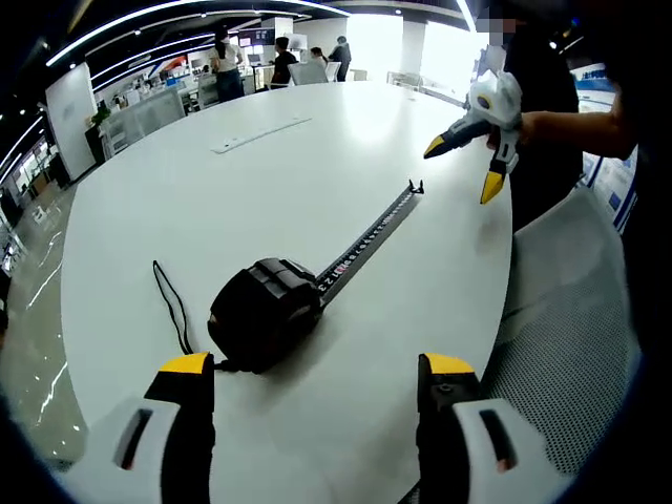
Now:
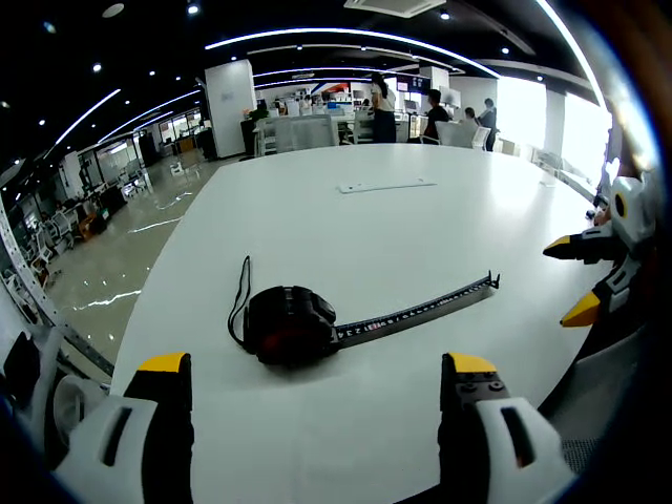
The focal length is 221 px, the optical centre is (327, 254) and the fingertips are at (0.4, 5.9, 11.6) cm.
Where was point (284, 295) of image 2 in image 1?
[255, 279]
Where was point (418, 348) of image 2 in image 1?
[388, 276]
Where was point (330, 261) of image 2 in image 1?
[247, 227]
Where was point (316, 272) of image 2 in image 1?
[243, 245]
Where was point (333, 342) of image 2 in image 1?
[321, 305]
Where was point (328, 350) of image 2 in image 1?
[317, 317]
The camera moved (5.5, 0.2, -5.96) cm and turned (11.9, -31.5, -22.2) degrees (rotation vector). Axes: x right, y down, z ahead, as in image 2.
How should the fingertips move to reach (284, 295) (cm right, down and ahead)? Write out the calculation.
In image 1: (255, 279)
Lens distortion: small
Without the rotation = (255, 279) rotated by (-11.9, 31.5, 22.2) degrees = (363, 320)
Parallax in x = 363 - 284 = 79 px
Pixels from centre = 363 - 327 = 36 px
Depth = (focal length * move right - pixels from centre * move ahead) / parallax = (221 * 5.5 - 36 * (-5.96)) / 79 = (1215.5 - (-214.56)) / 79 = 1430.06 / 79 = 18.1 cm
Right of the camera: about -3.7 cm
Down from the camera: about 3.5 cm
From the fingertips = (right, down, depth) - fingertips = (-3.7, 3.5, 18.1) - (0.4, 5.9, 11.6) = (-4.1, -2.4, 6.5) cm
Would the fingertips close on that exact spot? no
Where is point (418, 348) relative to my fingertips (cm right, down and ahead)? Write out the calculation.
In image 1: (388, 276)
Lens distortion: significant, but it mostly cancels in the depth
Without the rotation = (388, 276) rotated by (-11.9, 31.5, 22.2) degrees = (537, 407)
Parallax in x = 537 - 418 = 119 px
Pixels from centre = 537 - 327 = 210 px
Depth = (focal length * move right - pixels from centre * move ahead) / parallax = (221 * 5.5 - 210 * (-5.96)) / 119 = (1215.5 - (-1251.6)) / 119 = 2467.1 / 119 = 20.7 cm
Right of the camera: about 9.8 cm
Down from the camera: about 10.1 cm
From the fingertips = (right, down, depth) - fingertips = (9.8, 10.1, 20.7) - (0.4, 5.9, 11.6) = (9.4, 4.2, 9.1) cm
Would the fingertips close on that exact spot? no
